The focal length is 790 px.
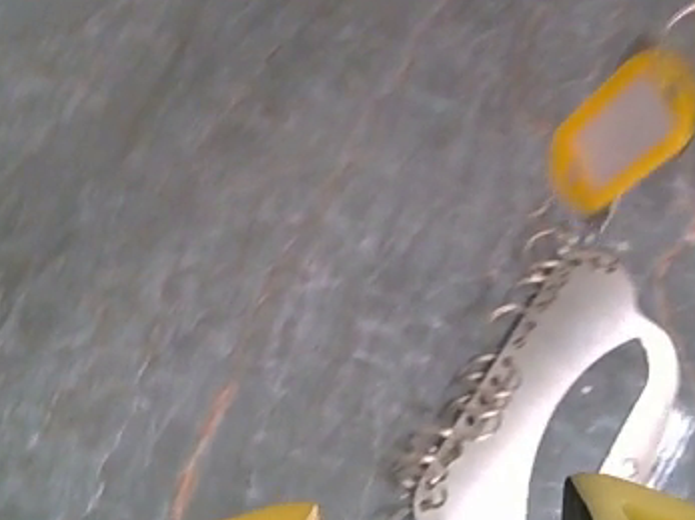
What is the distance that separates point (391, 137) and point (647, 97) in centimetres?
20.6

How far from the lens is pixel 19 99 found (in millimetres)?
338

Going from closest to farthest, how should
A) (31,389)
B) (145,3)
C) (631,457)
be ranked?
(31,389) → (631,457) → (145,3)

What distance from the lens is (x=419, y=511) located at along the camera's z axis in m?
0.316

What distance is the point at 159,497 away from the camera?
0.304 metres

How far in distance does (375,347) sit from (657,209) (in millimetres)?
156

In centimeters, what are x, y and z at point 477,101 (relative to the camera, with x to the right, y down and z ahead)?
(6.2, -7.6, 37.0)

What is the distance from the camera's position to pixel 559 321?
0.346m

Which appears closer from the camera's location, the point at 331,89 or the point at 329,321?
the point at 329,321

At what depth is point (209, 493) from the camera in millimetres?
307

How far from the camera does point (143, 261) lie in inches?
12.86

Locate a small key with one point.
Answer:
(619,131)

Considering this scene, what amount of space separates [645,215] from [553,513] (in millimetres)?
146

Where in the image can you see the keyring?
[571,405]

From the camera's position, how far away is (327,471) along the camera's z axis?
31.5 cm

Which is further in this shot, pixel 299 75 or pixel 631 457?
pixel 299 75

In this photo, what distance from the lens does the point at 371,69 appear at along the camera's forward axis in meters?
0.366

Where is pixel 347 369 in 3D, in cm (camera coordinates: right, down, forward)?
(0.1, 4.5, 32.7)

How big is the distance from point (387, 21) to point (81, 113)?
0.475ft
